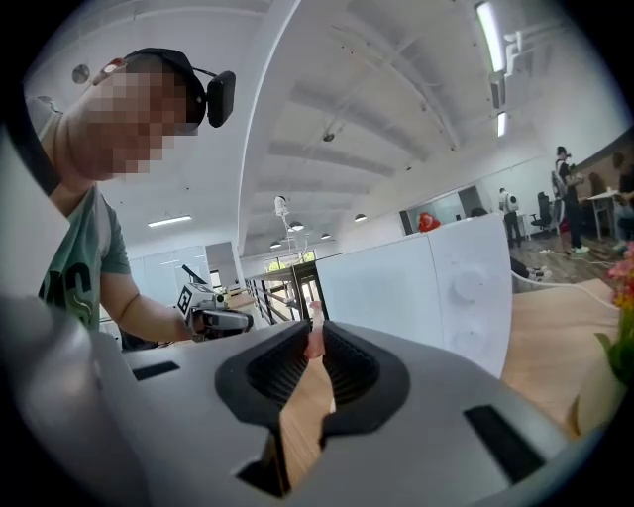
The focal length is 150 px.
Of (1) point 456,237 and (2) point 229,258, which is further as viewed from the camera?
(2) point 229,258

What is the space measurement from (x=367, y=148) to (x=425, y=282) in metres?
4.61

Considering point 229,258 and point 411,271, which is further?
point 229,258

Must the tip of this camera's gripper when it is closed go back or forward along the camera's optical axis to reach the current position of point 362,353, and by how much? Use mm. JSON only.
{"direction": "back", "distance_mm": 31}

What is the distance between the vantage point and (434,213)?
5.29 metres

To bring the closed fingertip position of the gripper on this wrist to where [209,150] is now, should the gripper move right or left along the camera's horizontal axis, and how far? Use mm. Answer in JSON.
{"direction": "left", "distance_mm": 2247}

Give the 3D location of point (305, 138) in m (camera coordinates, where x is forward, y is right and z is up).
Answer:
(2.859, -0.281, 2.466)

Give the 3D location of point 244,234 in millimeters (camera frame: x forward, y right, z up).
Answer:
(3627, -1920, 391)

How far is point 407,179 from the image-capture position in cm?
512.5

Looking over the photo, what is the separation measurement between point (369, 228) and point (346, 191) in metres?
2.20

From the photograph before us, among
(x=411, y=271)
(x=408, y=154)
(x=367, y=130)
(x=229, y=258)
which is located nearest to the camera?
(x=411, y=271)

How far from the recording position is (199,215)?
425.9 centimetres

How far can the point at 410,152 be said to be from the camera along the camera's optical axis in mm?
3779

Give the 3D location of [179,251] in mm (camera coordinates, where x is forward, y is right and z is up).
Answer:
(3720, -4375, -57)

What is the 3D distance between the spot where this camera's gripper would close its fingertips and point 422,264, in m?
0.20

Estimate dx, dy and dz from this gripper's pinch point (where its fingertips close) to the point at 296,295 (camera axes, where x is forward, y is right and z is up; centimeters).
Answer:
(64.8, -10.6, -18.9)

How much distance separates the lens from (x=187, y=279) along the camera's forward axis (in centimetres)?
370.5

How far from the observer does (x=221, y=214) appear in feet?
15.29

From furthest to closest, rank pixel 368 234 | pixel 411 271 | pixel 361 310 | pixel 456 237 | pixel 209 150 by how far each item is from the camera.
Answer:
1. pixel 368 234
2. pixel 209 150
3. pixel 361 310
4. pixel 411 271
5. pixel 456 237

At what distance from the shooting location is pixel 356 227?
24.250 ft

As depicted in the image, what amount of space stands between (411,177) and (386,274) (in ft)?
21.55

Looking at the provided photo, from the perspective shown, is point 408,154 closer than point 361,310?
No

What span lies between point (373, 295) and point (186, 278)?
5447 mm

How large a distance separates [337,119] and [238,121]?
6.166 feet

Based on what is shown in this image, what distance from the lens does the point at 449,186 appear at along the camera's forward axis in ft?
13.25

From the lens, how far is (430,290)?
0.19 metres

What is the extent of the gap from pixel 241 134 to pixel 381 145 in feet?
11.67
